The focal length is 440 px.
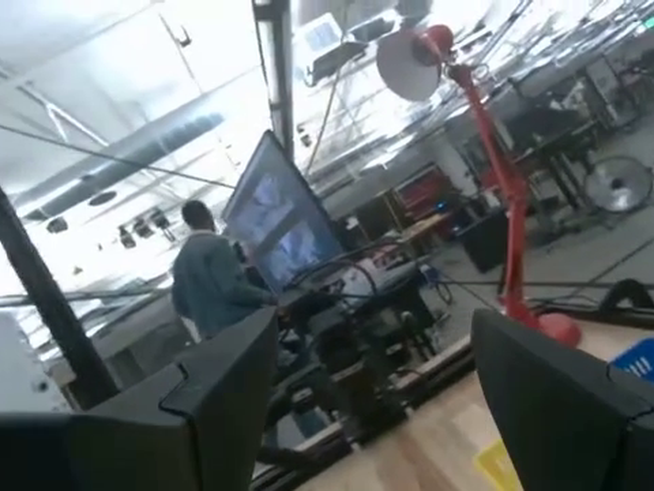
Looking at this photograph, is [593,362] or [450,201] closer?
[593,362]

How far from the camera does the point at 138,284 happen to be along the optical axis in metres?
4.158

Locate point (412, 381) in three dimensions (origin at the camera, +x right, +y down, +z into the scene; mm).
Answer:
(161, 256, 834)

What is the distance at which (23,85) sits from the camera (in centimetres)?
283.2

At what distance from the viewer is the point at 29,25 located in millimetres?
2512

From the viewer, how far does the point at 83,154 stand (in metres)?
3.672

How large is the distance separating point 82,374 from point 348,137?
393.8cm

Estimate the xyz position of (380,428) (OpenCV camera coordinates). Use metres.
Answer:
(0.091, 0.308, 0.743)

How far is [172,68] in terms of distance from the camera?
3344 mm

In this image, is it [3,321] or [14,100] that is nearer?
[14,100]

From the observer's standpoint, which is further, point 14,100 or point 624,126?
point 624,126

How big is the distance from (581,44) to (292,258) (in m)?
4.645

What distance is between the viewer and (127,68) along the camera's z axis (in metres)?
3.133

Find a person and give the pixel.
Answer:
(214,278)

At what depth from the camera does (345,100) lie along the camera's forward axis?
438.4 centimetres

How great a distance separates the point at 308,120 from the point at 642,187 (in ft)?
10.509

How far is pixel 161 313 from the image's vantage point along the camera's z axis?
4.234 meters

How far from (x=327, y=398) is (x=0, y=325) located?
3797 mm
